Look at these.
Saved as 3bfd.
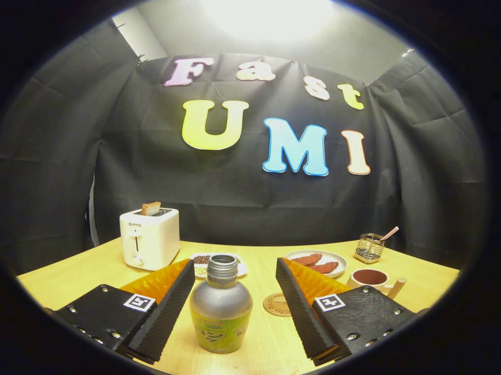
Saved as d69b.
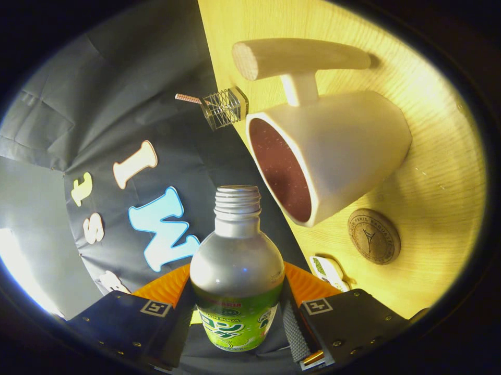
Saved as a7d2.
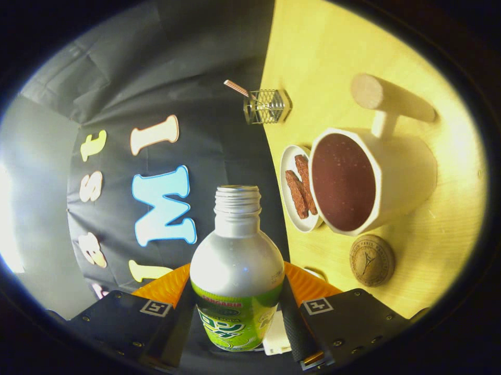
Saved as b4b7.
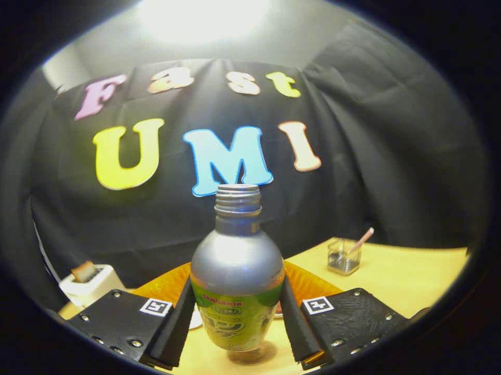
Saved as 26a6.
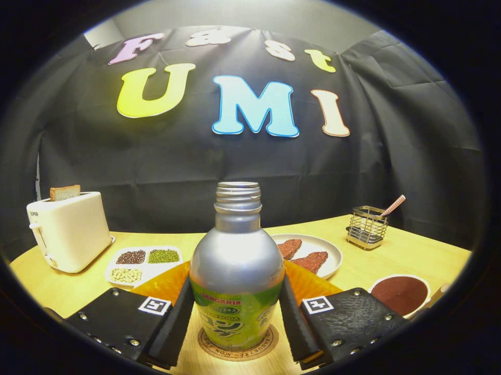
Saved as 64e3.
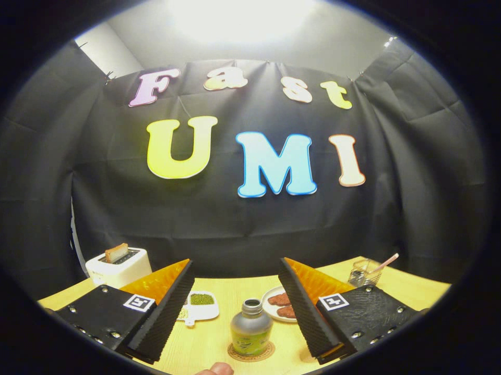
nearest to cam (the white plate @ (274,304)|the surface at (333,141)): the white plate @ (274,304)
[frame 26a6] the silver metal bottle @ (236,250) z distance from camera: 8.9 cm
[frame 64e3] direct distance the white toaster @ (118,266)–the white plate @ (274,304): 40.0 cm
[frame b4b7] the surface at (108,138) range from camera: 48.3 cm
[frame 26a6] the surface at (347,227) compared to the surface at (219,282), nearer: the surface at (219,282)
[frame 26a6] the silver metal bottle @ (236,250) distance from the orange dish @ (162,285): 6.1 cm
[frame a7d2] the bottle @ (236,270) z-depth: 8.3 cm
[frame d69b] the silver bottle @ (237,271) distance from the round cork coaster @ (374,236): 15.7 cm
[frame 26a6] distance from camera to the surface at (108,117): 40.8 cm
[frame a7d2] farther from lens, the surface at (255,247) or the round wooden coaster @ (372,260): the round wooden coaster @ (372,260)
